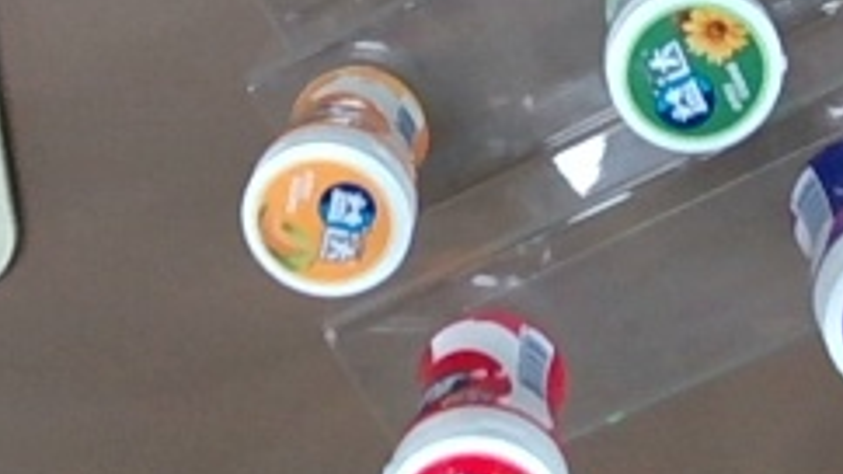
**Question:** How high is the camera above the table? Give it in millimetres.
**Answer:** 563

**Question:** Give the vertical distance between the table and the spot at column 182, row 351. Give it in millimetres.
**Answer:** 0

